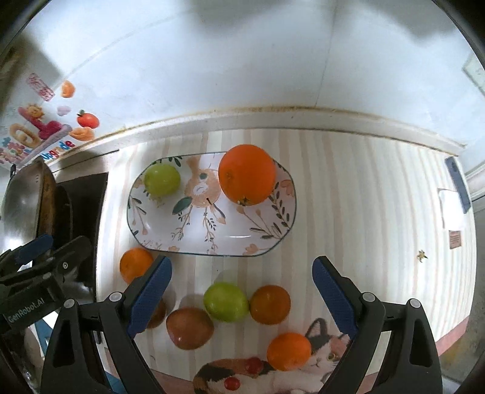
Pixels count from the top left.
Which is more compact in actual size, the green fruit near x=224, y=301 or the orange near x=246, y=168?

green fruit

How should the orange near x=246, y=168 be displaced, using the camera's left/right, up/down and forward/back directions, so that it sits where the green fruit near x=224, y=301 is? Report lengths in mm.

left 26, down 160, back 11

Relative to the photo, should the green fruit near x=224, y=301 be pushed down or up so it arrives at the patterned plate near x=196, y=220?

up

